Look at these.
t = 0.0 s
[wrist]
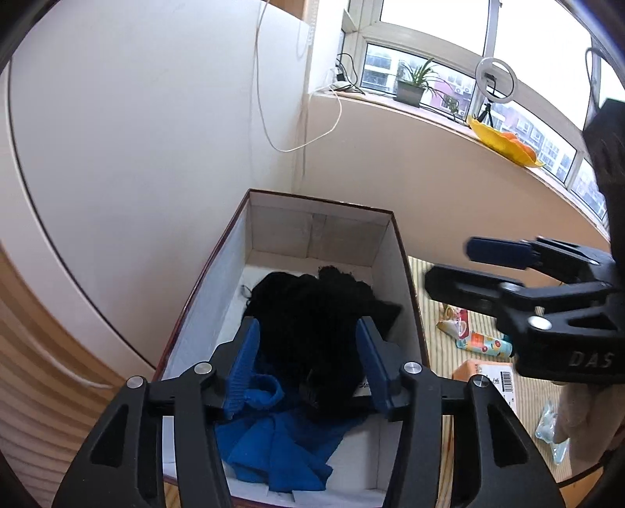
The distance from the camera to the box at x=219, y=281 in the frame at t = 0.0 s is 0.235 meters.
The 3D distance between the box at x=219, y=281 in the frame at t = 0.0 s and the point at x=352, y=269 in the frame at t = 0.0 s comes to 0.193 meters.
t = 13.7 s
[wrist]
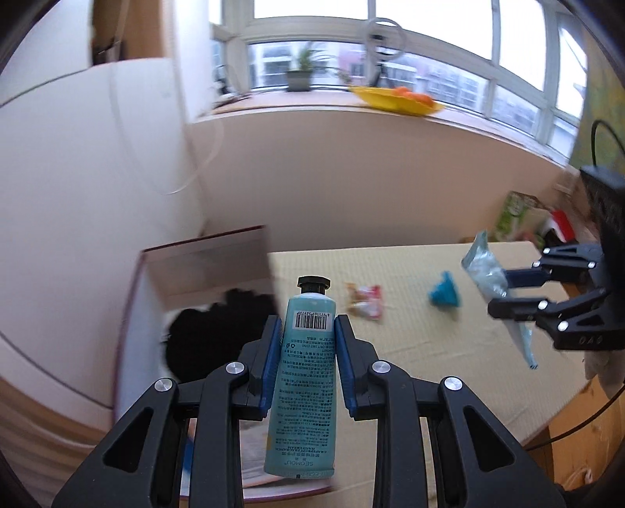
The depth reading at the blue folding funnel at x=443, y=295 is 0.321 meters.
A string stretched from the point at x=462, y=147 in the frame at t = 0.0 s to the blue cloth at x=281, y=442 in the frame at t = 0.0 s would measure 0.687 meters.
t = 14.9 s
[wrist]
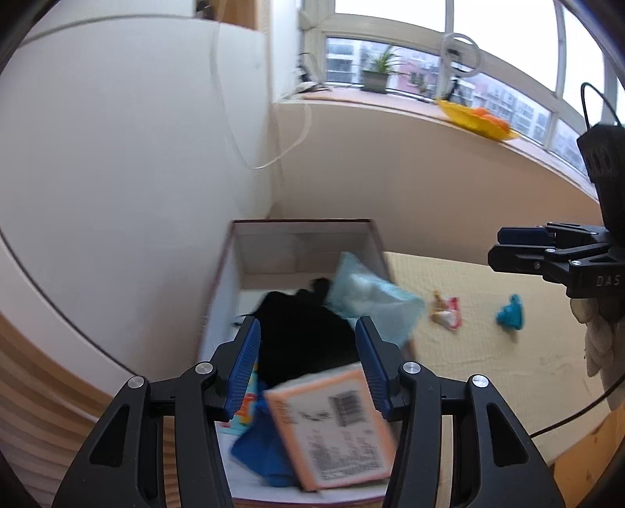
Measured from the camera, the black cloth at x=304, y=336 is 0.249 meters away.
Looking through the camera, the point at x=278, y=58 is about 0.464 meters away.
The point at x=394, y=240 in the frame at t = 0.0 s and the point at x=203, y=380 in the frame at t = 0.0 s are 0.242 meters apart.
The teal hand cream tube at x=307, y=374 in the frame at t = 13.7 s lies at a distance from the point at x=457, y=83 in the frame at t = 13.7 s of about 1.712 meters.
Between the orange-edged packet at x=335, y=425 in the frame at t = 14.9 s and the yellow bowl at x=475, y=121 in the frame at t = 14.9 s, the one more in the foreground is the orange-edged packet.
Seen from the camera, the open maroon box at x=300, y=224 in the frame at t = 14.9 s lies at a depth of 0.291 meters.
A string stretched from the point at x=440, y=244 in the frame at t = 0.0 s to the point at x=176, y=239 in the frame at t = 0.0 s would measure 0.709 meters.
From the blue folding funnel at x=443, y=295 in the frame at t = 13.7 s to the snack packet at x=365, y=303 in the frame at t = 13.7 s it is 0.124 meters.
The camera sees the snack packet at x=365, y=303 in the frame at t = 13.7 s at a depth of 0.335 meters.
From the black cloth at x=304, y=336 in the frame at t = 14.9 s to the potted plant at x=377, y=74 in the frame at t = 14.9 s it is 1.196 meters.
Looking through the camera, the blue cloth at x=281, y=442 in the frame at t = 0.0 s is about 0.156 meters away.
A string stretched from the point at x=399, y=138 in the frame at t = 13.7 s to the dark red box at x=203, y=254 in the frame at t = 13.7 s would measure 0.564 meters.
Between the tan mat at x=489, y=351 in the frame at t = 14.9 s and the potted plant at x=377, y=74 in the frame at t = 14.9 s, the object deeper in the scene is the potted plant.
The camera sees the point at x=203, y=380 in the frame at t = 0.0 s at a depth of 0.068 meters.
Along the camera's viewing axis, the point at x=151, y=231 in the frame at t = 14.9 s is 0.235 meters out.
